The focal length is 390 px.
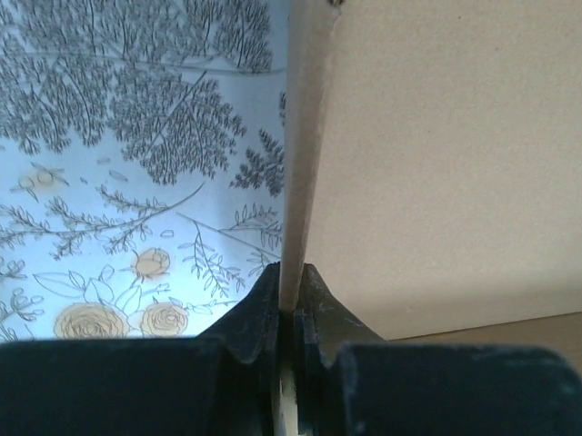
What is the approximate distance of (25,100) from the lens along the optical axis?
17.4 cm

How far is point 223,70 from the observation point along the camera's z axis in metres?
0.184

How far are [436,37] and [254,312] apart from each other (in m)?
0.103

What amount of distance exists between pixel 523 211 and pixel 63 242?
22.4 cm

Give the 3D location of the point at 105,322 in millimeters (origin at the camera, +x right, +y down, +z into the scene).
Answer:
(-107, 61, 226)

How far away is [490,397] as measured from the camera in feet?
0.097

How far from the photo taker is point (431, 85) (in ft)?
0.437

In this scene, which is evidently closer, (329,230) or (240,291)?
(329,230)

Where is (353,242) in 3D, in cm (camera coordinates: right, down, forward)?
(2.7, 1.0, 16.8)

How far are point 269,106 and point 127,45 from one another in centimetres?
6.8

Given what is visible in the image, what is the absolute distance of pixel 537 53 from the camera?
5.15 inches

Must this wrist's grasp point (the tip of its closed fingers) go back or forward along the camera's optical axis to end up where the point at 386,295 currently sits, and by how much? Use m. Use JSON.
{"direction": "forward", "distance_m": 0.042}

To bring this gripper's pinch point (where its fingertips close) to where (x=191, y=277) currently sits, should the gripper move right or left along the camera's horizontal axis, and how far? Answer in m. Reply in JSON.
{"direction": "left", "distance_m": 0.058}

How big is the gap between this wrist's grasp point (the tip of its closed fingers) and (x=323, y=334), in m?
0.071

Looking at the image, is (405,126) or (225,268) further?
(225,268)

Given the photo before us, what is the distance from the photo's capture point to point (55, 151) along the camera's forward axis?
7.26 inches

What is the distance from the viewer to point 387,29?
0.398 ft

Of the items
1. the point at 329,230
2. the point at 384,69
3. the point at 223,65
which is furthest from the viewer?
the point at 223,65

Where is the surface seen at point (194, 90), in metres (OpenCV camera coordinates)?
(-0.046, -0.060, 0.185)

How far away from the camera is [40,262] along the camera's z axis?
0.204 meters

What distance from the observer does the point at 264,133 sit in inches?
7.85

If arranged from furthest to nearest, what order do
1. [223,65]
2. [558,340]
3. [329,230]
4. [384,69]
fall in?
[558,340]
[223,65]
[329,230]
[384,69]

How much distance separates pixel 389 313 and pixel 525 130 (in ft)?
0.347

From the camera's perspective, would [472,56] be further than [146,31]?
No

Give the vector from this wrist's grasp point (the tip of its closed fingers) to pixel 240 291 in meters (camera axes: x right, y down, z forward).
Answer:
(-0.031, 0.024, 0.086)

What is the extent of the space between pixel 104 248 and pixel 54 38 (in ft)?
0.331

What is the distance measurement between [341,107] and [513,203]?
92 mm
